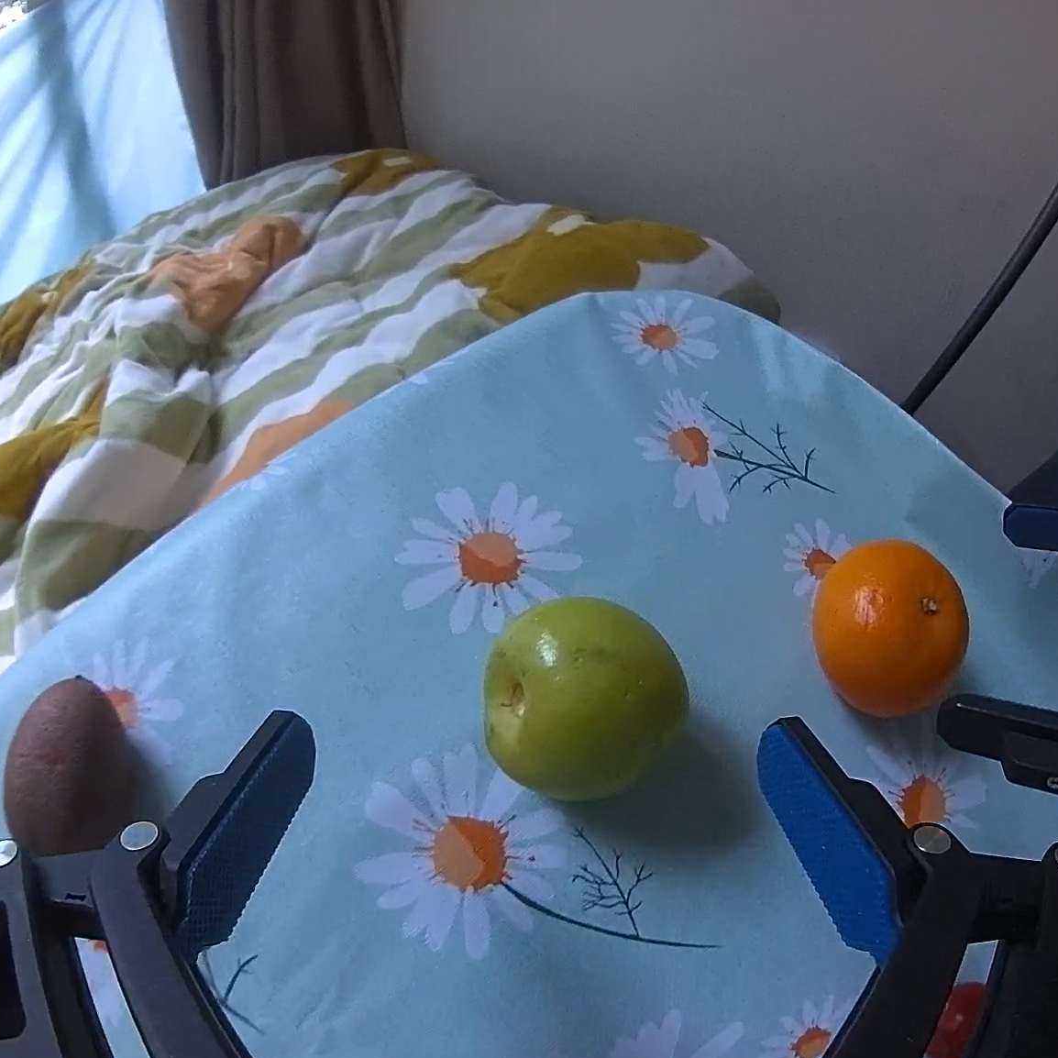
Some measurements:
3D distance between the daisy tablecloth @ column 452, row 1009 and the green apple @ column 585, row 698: 101 millimeters.
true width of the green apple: 52 millimeters.
